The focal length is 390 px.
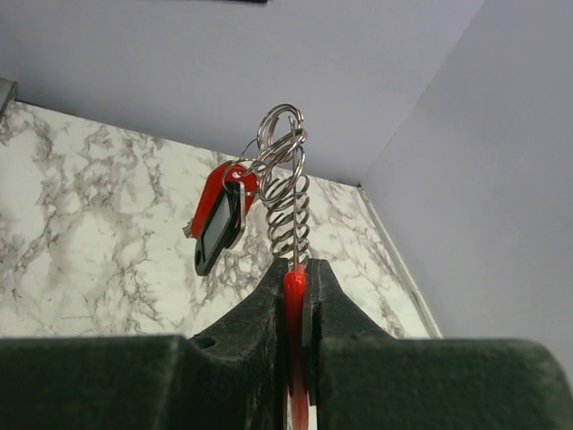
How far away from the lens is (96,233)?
0.552 metres

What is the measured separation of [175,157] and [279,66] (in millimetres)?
262

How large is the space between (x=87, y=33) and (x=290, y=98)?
367 millimetres

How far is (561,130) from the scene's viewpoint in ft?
1.860

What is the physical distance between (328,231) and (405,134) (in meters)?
0.312

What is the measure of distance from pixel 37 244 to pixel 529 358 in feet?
1.881

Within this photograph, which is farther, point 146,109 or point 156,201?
point 146,109

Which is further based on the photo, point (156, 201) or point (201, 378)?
point (156, 201)

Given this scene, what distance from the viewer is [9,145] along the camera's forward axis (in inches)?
23.49

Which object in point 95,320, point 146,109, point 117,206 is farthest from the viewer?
point 146,109

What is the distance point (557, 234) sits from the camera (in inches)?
21.64

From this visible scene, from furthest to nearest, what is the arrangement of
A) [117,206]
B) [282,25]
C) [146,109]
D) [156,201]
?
[146,109]
[282,25]
[156,201]
[117,206]

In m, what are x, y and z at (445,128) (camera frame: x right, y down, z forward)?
(0.330, -0.180, 0.785)

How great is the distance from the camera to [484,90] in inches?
27.98

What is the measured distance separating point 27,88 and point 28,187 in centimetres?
24.4

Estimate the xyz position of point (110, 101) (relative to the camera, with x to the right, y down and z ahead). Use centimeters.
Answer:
(-31.9, -20.7, 74.4)

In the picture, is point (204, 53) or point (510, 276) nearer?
point (510, 276)

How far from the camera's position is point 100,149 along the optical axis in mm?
673

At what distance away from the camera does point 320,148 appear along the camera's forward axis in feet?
3.021

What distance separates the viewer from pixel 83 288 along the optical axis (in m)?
0.489

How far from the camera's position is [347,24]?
2.388 ft

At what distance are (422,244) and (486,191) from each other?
17.8 centimetres

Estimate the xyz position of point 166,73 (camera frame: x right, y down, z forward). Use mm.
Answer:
(-215, -255, 727)
